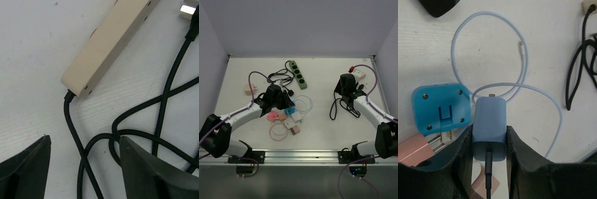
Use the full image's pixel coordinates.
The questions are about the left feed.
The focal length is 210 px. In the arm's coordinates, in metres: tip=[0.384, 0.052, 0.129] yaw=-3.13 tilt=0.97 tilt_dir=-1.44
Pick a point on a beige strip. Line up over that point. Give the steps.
Beige strip: pixel (111, 35)
Where the gripper would land: (99, 139)
Gap right in the picture ≈ 0.017 m
Gap up in the picture ≈ 0.111 m
Picture right, in the arm's axes = (cos(yaw), sin(yaw)) = (cos(-3.13), sin(-3.13)) = (-1.000, -0.012)
Picture up, in the arm's axes = (-sin(yaw), cos(yaw)) = (0.012, -1.000)
Move = gap right · picture right + gap up · picture up = 0.017 · (-1.000, -0.012) + 0.111 · (0.012, -1.000) = (-0.016, -0.111) m
New position = tip + move = (0.384, 0.052) + (-0.016, -0.111) = (0.368, -0.059) m
Distance to move = √((-0.016)² + (-0.111)²) = 0.112 m
Already lined up (within 0.02 m)? 0.112 ≥ 0.02, so no
